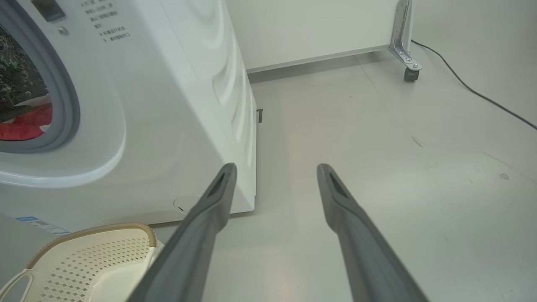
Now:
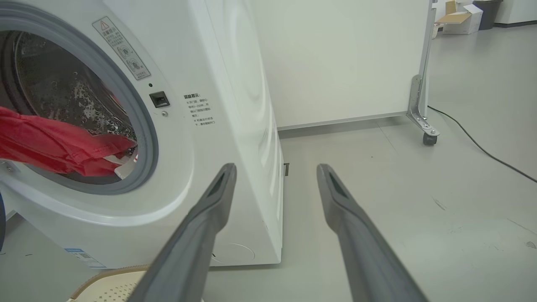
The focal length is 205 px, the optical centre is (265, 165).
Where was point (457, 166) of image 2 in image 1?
[438, 102]
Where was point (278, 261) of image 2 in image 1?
[252, 208]
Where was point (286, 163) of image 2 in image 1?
[259, 109]
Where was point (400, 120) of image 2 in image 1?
[382, 56]
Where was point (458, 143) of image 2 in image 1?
[440, 78]
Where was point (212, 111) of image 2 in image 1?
[121, 17]
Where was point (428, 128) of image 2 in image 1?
[410, 62]
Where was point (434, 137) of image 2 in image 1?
[416, 72]
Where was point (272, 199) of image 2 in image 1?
[238, 146]
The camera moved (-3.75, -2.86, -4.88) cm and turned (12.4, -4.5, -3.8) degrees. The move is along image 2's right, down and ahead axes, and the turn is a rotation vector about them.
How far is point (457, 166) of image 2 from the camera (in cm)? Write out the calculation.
In image 1: (438, 102)
Lens distortion: too large to triangulate
Depth ≈ 63.7 cm
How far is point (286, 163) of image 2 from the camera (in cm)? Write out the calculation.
In image 1: (259, 109)
Lens distortion: small
With the camera's turn undone = (259, 109) rotated by (-12.4, 4.5, 3.8) degrees = (277, 155)
Parallax in x = 277 − 286 = -9 px, too small to triangulate
Depth ≈ 84.7 cm
